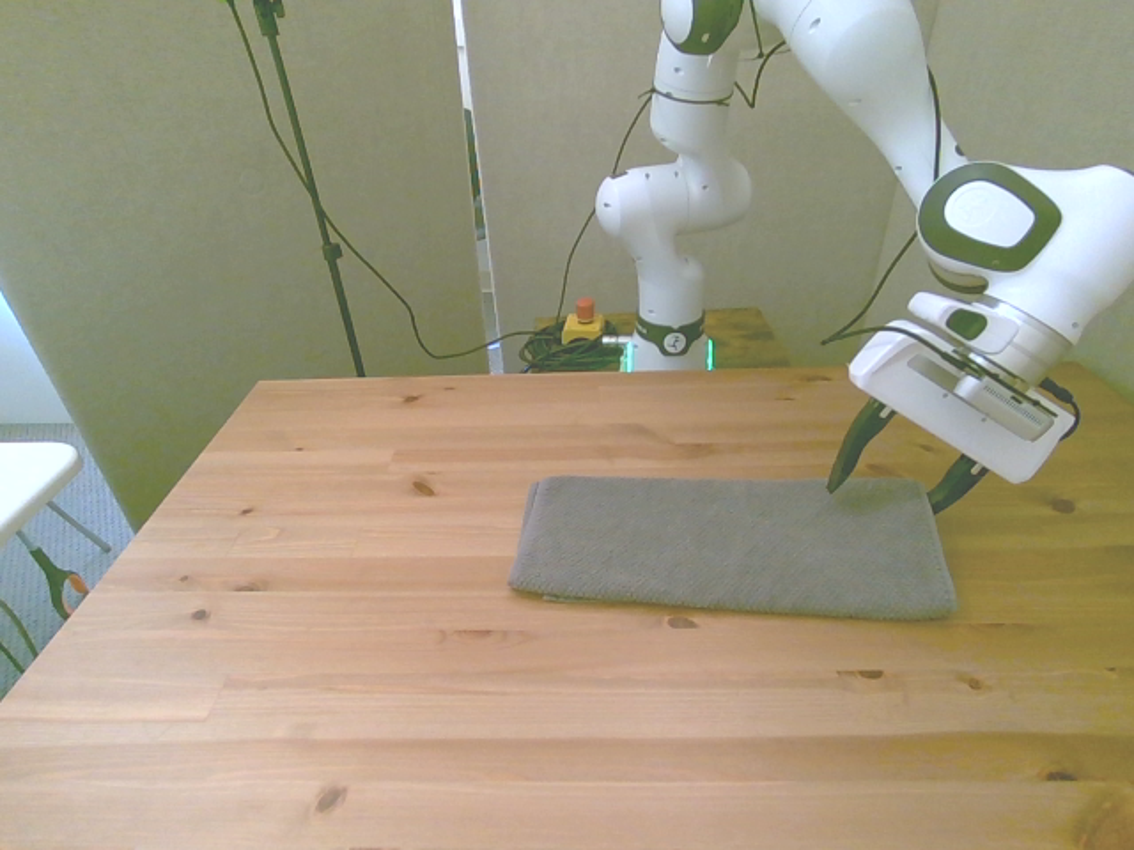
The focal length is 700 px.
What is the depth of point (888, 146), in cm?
74.3
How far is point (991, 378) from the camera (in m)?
0.61
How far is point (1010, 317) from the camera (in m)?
0.59
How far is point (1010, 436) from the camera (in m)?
0.64
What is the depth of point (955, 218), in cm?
60.6
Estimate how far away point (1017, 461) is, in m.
0.65
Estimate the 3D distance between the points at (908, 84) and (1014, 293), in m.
0.25
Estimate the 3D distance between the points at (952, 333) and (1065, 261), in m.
0.10
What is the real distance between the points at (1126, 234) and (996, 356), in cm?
12.8
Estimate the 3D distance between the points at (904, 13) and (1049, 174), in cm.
20.5
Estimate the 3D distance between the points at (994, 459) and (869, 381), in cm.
14.3
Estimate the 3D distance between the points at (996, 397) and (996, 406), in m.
0.009
